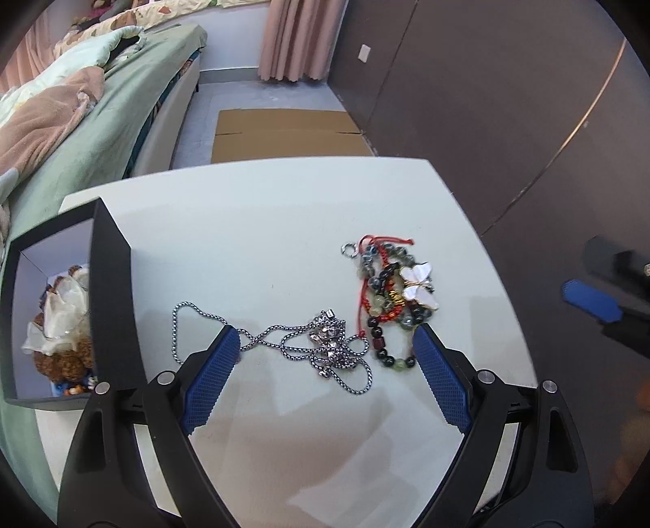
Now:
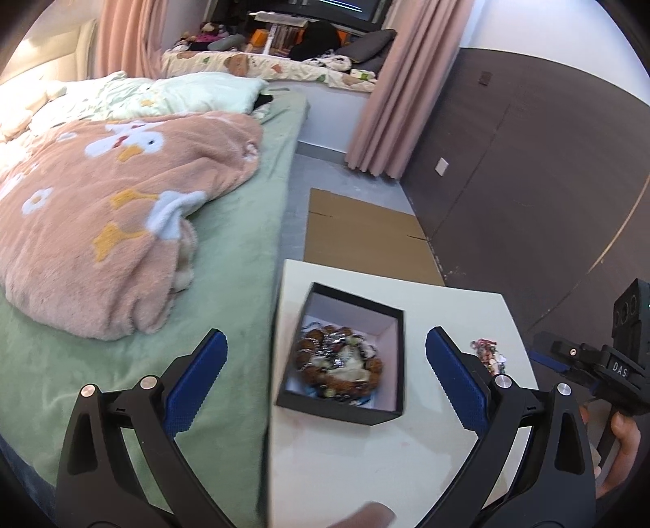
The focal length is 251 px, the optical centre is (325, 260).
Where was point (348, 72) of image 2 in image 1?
out of view
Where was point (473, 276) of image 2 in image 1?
hidden
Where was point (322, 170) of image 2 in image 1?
[233, 91]
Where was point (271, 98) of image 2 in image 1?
[138, 38]
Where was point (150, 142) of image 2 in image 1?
out of view
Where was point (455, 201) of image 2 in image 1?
[383, 84]
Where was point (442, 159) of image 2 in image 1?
[363, 46]
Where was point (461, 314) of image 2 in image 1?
[326, 196]
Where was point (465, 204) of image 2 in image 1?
[394, 84]
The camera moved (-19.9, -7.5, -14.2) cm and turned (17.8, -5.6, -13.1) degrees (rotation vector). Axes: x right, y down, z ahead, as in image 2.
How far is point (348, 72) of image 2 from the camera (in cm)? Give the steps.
Same point in image 1: out of view, so can't triangulate
Depth by eye ≈ 135.3 cm
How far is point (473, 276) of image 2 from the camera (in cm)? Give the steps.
Same point in image 1: hidden, so can't triangulate
Depth by eye ≈ 95.0 cm
